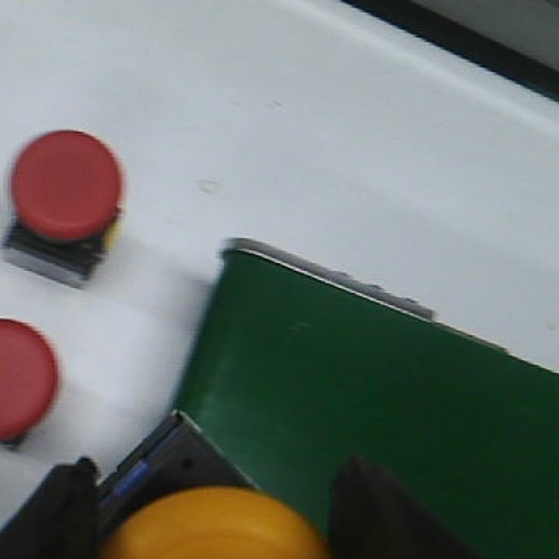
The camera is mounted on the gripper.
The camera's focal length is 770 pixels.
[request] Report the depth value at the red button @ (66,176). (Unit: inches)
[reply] 10.1
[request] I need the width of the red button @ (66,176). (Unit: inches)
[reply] 1.4
